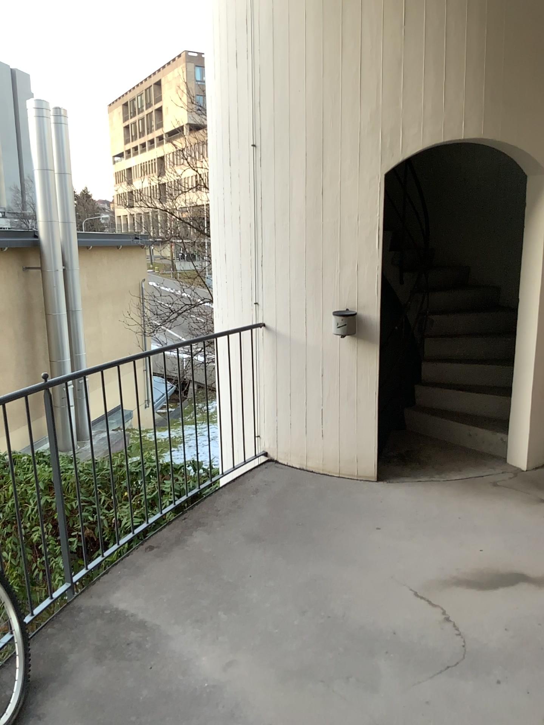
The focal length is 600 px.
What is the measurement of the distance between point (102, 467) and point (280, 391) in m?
1.57

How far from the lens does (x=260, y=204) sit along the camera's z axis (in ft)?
13.5

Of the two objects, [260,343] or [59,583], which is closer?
[59,583]

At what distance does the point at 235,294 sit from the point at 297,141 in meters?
1.18

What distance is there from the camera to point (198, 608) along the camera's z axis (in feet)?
8.65

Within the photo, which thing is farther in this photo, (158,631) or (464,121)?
(464,121)

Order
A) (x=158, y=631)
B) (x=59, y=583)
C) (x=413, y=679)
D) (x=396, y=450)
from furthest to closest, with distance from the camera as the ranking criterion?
(x=396, y=450) → (x=59, y=583) → (x=158, y=631) → (x=413, y=679)

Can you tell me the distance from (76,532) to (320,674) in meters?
1.30

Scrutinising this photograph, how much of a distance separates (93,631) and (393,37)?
11.5 ft

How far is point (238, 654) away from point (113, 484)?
1130mm

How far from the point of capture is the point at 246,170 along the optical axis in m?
4.19

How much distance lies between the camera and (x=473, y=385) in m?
4.87

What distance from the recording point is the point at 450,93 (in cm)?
356

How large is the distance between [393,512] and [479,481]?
0.79 metres

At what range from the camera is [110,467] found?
306 cm

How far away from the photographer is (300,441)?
422 cm

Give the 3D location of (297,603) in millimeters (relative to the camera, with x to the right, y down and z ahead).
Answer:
(119, 1109, 2676)

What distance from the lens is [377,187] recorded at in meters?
3.68

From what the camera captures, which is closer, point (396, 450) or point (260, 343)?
point (260, 343)

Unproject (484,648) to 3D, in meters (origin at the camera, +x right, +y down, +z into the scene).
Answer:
(0.85, 1.17, 2.38)

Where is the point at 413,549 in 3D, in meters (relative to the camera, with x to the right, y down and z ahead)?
(0.75, 1.02, 3.14)

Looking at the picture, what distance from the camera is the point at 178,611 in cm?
262

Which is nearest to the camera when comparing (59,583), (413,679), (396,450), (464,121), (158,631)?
(413,679)
